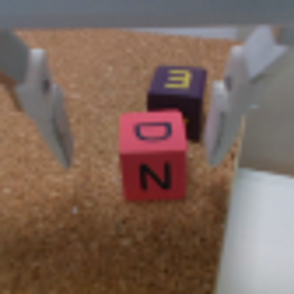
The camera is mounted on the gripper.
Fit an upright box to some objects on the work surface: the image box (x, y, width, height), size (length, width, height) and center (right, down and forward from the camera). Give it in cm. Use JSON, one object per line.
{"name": "red letter block", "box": [119, 112, 70, 88], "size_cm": [5.6, 3.6, 3.9], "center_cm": [0.5, -0.1, 20.9]}

